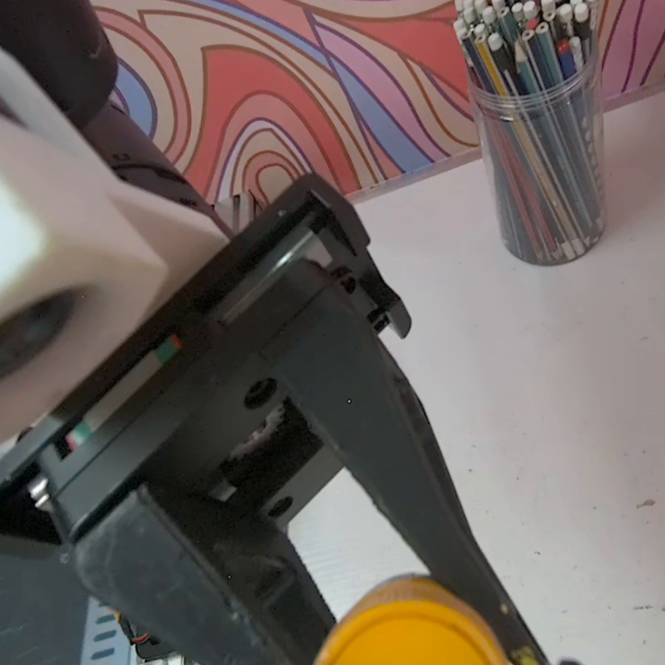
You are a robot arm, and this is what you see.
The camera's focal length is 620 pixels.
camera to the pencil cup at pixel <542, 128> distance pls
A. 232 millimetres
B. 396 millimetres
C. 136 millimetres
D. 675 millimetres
B.
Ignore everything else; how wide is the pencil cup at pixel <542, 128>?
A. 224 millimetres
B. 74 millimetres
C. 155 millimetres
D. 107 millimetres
B.
